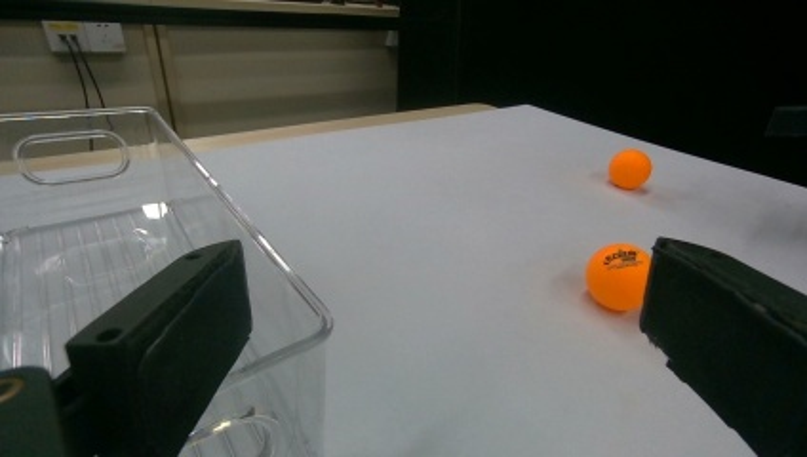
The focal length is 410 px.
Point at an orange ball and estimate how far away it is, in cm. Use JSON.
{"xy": [630, 166], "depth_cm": 40.8}
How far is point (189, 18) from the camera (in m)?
1.230
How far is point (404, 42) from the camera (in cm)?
146.4
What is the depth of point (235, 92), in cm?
146.4
